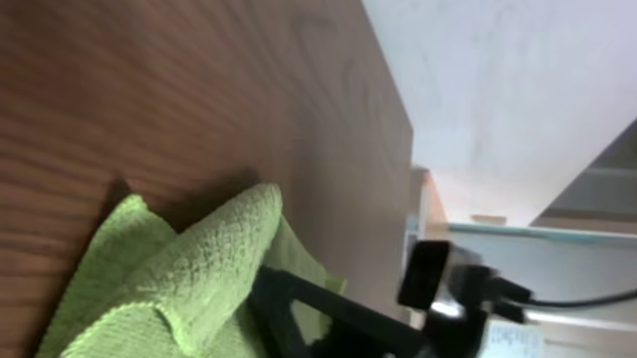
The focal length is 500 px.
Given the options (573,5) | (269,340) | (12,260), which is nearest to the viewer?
(12,260)

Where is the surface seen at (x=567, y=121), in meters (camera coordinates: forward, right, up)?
(0.869, 0.423, 0.096)

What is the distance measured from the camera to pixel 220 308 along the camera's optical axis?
20.7 centimetres

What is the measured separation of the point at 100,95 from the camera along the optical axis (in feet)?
0.532

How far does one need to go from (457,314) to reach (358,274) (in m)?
0.329

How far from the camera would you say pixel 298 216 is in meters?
0.362

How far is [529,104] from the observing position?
0.812m

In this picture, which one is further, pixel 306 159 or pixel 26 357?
pixel 306 159

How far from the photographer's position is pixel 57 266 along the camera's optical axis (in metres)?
0.146

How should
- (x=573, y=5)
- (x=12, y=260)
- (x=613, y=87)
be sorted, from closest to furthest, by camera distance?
(x=12, y=260)
(x=573, y=5)
(x=613, y=87)

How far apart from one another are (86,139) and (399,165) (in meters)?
0.727

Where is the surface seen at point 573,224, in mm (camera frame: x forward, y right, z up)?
(2531, 1280, -230)

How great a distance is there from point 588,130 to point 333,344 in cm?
82.6

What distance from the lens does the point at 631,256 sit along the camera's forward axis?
288.7 centimetres

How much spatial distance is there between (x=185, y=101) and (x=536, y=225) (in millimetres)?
2580

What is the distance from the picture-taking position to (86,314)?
152 mm

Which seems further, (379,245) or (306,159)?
(379,245)

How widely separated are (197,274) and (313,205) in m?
0.223

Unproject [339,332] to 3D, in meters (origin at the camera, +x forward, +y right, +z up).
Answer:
(0.239, 0.010, -0.075)

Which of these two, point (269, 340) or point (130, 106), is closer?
point (130, 106)

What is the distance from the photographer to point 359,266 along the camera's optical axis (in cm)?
59.3

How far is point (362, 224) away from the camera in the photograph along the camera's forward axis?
1.923ft
